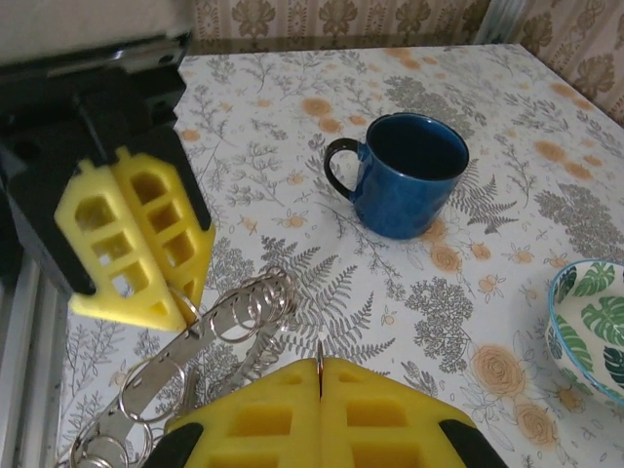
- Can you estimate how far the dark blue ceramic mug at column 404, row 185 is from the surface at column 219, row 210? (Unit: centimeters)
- roughly 17 cm
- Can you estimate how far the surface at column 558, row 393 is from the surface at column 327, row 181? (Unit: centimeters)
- roughly 27 cm
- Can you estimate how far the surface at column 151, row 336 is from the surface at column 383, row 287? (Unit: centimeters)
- roughly 19 cm
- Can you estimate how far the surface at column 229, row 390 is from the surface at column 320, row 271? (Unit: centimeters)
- roughly 12 cm
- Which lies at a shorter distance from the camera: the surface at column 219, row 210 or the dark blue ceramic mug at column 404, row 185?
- the dark blue ceramic mug at column 404, row 185
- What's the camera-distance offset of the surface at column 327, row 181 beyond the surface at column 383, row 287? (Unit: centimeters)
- roughly 7 cm
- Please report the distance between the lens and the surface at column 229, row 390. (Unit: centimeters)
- roughly 26 cm
